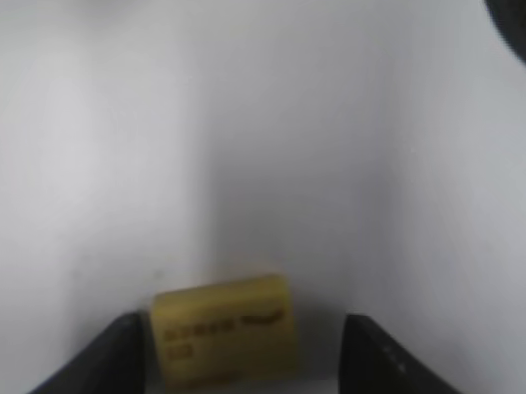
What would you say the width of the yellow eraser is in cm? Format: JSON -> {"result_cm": 2.3}
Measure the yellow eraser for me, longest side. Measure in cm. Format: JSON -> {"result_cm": 3.3}
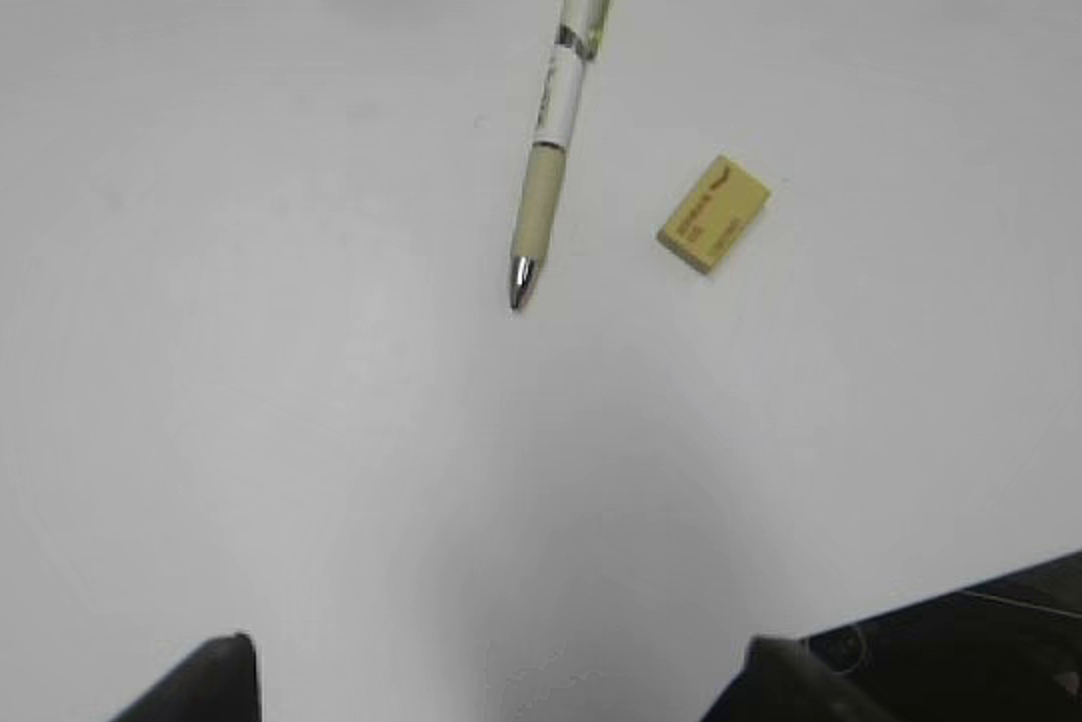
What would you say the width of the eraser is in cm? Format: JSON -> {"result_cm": 2.1}
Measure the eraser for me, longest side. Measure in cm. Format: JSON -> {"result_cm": 3.3}
